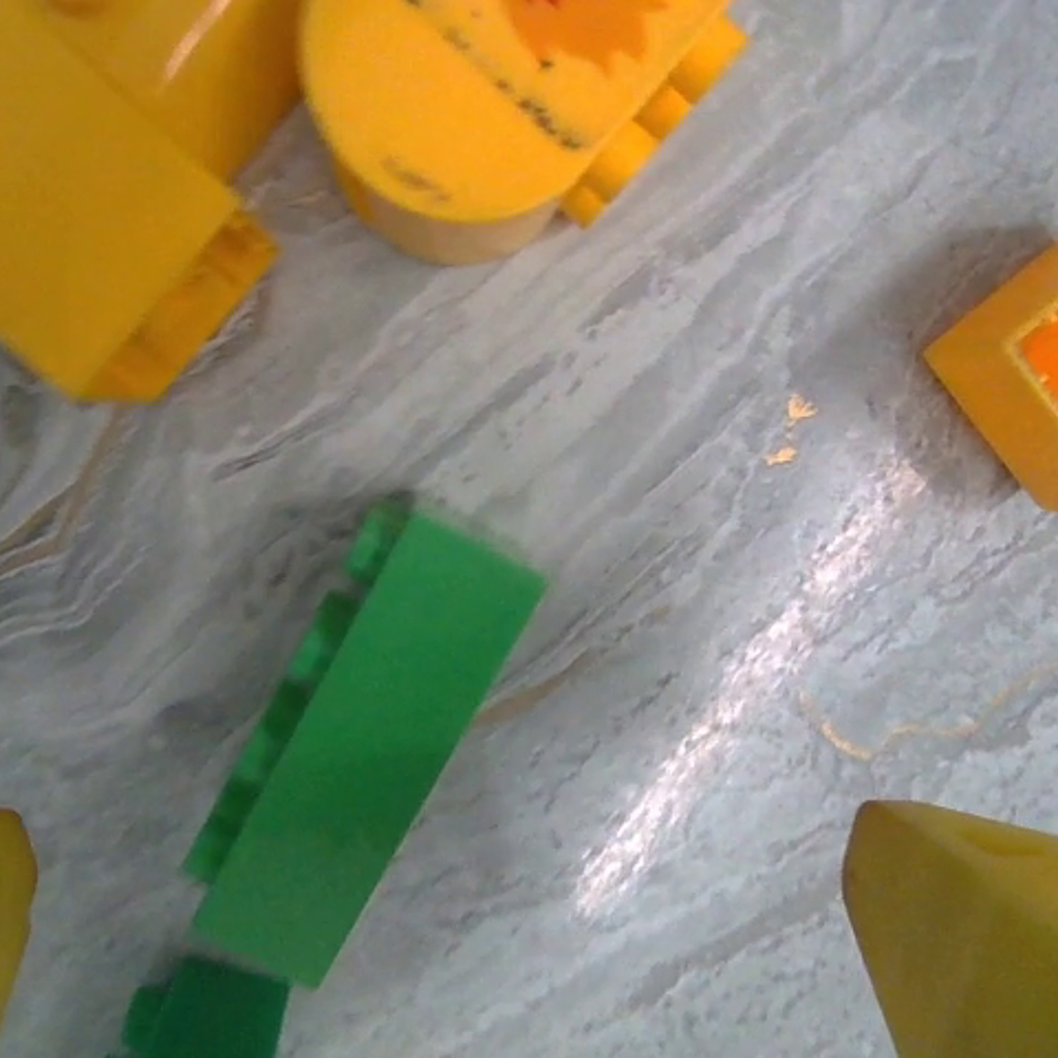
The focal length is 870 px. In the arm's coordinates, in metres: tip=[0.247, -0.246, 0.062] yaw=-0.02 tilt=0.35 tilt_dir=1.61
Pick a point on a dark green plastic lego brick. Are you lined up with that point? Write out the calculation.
Dark green plastic lego brick: at (393, 673)
Spot straight below the gripper: (435, 792)
Offset right in the picture ≈ -0.005 m
Offset up in the picture ≈ 0.016 m
Picture right, in the arm's axes = (cos(yaw), sin(yaw)) = (cos(-0.02), sin(-0.02)) = (1.000, -0.020)
Picture up, in the arm's axes = (-sin(yaw), cos(yaw)) = (0.020, 1.000)
Move = offset right × picture right + offset up × picture up = -0.005 × (1.000, -0.020) + 0.016 × (0.020, 1.000) = (-0.005, 0.016) m
Target = tip + move = (0.247, -0.246) + (-0.005, 0.016) = (0.242, -0.230) m
Length of the move = √((-0.005)² + 0.016²) = 0.017 m
Lined up (within 0.02 m)? 0.017 < 0.02, so yes
